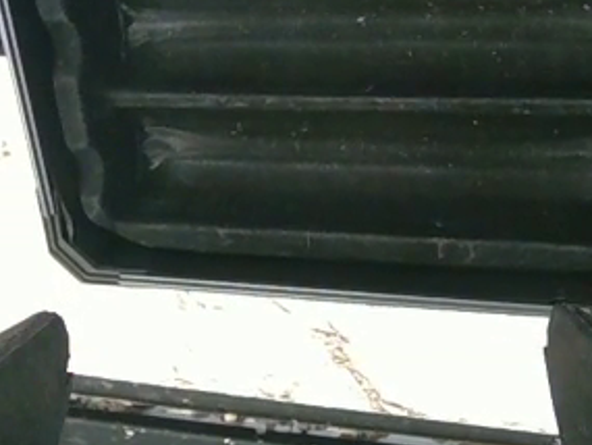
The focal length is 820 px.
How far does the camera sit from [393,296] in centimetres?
26.8

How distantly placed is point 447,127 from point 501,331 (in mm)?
94

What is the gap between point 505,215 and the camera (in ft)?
0.903

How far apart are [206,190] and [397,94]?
0.279 feet

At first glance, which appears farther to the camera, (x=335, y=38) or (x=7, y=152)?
(x=7, y=152)

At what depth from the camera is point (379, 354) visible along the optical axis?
34.3cm

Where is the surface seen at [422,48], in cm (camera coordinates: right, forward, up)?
(4.2, 26.9, 5.8)

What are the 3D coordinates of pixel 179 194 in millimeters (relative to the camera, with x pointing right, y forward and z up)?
(-43, 308, 11)

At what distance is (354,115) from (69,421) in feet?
0.763

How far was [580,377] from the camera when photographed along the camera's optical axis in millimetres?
125

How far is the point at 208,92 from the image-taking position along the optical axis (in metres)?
0.280

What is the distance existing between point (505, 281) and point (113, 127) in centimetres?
14.6

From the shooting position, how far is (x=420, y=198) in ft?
0.941

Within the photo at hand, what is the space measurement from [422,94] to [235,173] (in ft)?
0.266

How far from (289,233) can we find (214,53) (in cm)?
6.9

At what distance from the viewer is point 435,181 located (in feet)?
0.940

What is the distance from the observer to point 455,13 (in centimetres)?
26.3

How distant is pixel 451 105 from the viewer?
0.257 m

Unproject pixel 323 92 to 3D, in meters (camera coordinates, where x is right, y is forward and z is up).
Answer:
(0.009, 0.269, 0.043)

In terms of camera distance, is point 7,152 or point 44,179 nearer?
point 44,179
